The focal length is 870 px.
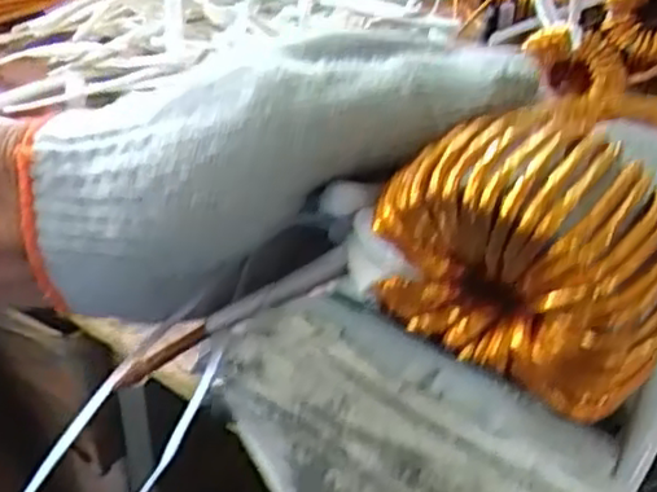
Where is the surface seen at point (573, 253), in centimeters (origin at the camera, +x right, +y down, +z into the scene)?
(5.1, 0.1, 18.1)

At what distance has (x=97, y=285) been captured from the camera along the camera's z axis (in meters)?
0.250

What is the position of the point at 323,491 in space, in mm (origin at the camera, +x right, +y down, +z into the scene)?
(-1, 58, 203)

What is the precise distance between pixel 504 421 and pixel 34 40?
1.649 ft

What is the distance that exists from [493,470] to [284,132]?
0.308 feet

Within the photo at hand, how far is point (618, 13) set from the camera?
0.603m

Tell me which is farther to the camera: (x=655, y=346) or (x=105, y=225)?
(x=105, y=225)

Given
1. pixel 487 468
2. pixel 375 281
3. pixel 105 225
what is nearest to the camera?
pixel 487 468

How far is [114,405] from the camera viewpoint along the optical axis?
0.834 m

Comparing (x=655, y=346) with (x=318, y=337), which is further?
(x=318, y=337)

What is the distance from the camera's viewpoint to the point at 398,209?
0.210 m

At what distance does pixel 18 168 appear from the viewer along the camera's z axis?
23.8 centimetres

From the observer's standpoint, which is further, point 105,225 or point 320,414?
point 105,225

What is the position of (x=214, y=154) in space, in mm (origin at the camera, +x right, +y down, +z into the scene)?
(-29, -23, 216)

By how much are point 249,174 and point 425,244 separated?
0.050 metres

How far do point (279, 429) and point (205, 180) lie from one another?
65 mm

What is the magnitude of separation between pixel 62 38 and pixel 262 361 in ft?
1.504

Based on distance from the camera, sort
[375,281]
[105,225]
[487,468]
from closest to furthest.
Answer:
[487,468] → [375,281] → [105,225]

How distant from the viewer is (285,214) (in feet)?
0.766

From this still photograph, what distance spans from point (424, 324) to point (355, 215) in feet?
0.110

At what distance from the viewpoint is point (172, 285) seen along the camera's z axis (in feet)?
0.817

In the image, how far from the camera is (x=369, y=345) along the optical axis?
0.710 ft

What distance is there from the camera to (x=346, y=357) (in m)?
0.216
